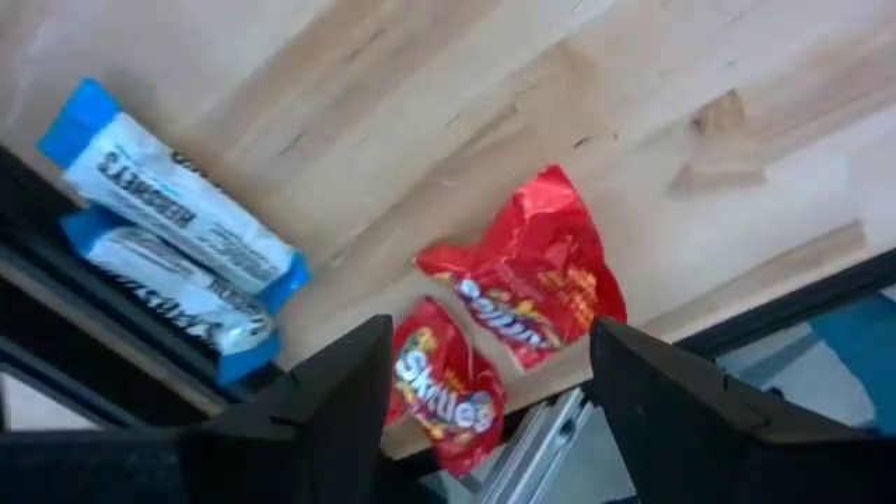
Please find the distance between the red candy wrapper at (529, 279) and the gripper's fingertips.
2.0 inches
